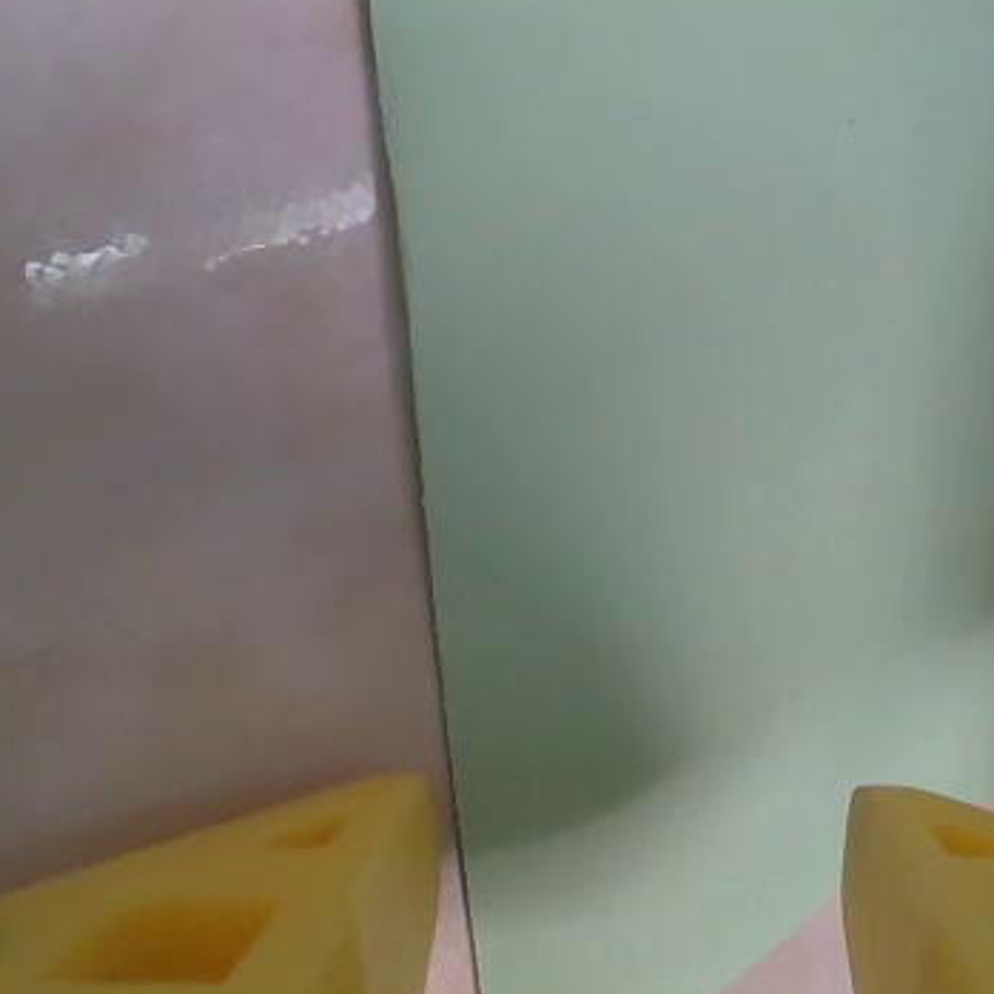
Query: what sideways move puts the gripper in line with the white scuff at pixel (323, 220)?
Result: 2.5 cm to the left
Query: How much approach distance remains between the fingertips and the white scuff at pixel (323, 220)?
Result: 1.5 cm
